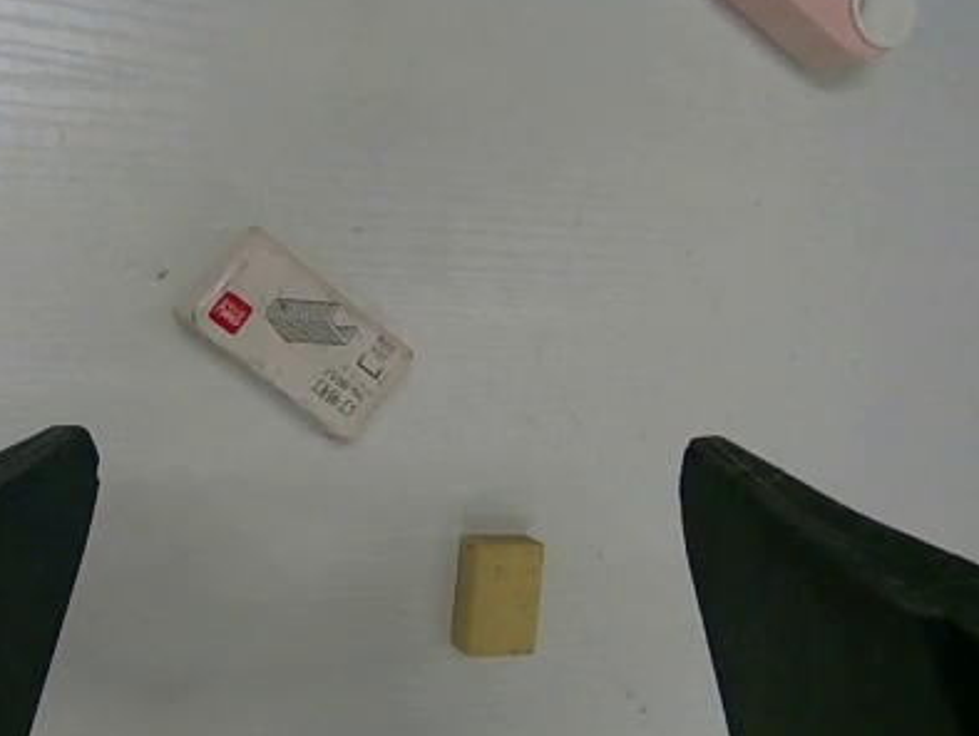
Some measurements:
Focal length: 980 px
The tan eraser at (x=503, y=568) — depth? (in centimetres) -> 27.6 cm
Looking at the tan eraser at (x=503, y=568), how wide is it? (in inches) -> 0.9 in
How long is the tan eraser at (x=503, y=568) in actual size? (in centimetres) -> 3.4 cm
